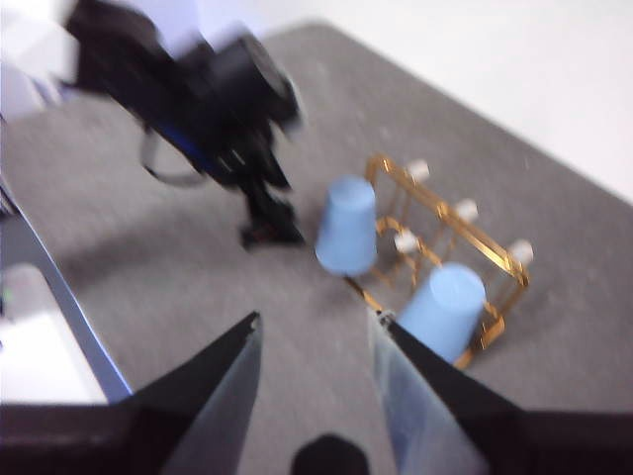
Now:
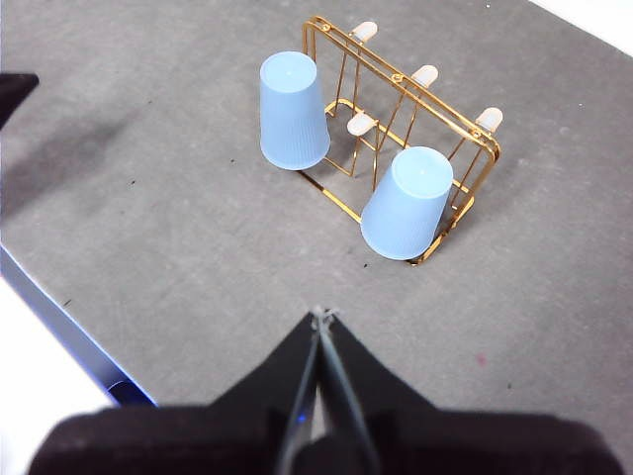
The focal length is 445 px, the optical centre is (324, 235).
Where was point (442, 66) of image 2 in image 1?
[482, 207]
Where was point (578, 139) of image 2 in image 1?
[606, 284]
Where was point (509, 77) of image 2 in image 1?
[542, 222]
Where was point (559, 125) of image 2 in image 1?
[588, 269]
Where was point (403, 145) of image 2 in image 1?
[440, 266]
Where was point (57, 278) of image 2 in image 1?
[119, 337]
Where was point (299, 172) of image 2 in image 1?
[345, 278]
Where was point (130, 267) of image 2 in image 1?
[182, 338]
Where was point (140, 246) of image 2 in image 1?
[195, 321]
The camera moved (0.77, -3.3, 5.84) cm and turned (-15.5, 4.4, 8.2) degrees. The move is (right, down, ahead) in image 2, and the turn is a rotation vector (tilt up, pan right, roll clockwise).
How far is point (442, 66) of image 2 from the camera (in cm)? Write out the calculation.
Match in image 1: (482, 207)
Lens distortion: small
Without the rotation = (482, 207) rotated by (15.5, -4.4, -8.2) degrees = (438, 62)
Disparity in x = 438 - 442 = -4 px, too small to triangulate
Depth: about 64.6 cm
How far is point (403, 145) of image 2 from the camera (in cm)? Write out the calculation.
Match in image 1: (440, 266)
Lens distortion: small
Without the rotation = (440, 266) rotated by (15.5, -4.4, -8.2) degrees = (401, 130)
Disparity in y = 130 - 145 = -15 px
Pixels from centre = 130 - 235 = -105 px
Depth = (focal length * move down - pixels from centre * move ahead) / disparity = (445 * (-3.3) - (-105) * 5.84) / (-15) = (-1468.5 - (-613.2)) / (-15) = -855.3 / (-15) = 57.0 cm
